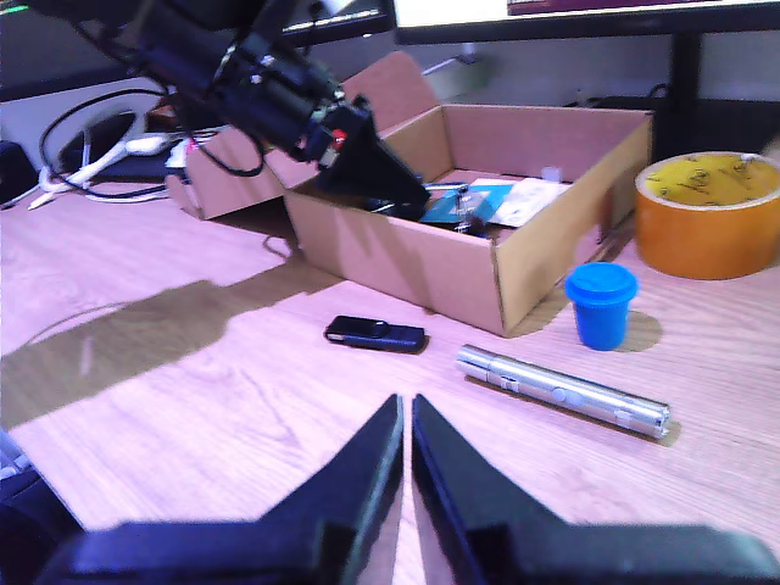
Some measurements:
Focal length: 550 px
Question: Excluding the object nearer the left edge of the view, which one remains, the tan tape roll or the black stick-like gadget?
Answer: the tan tape roll

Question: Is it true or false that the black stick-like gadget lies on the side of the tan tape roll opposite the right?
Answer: true

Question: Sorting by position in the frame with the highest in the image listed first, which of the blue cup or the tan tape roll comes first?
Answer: the tan tape roll

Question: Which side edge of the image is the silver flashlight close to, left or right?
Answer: right

